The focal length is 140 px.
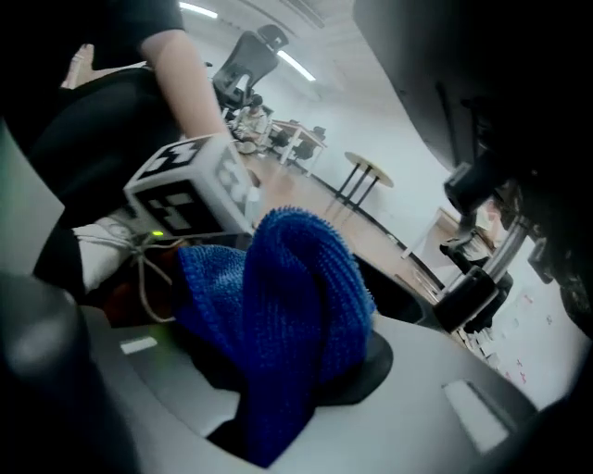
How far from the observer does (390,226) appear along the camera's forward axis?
213.9 cm

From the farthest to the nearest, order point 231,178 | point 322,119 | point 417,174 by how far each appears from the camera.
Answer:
1. point 322,119
2. point 417,174
3. point 231,178

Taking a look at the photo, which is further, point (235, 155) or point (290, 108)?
point (290, 108)

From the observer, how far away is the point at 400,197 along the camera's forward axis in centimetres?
203.2

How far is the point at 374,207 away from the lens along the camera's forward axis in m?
2.283

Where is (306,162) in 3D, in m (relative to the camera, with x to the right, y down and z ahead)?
(0.254, -1.602, 2.970)

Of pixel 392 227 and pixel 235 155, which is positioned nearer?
pixel 235 155

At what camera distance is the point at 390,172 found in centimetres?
210.4

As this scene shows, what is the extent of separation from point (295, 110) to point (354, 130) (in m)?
1.847

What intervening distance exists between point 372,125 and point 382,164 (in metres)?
0.902

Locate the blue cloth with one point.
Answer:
(296, 287)

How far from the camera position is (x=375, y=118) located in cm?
212.5

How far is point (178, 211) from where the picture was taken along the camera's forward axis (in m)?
0.077

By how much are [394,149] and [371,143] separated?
0.457 meters

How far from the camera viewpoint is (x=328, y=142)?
2.726m

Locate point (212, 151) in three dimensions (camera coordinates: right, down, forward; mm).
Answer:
(-51, -51, 72)

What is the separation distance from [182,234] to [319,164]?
320.5cm

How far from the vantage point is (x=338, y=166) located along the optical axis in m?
2.629
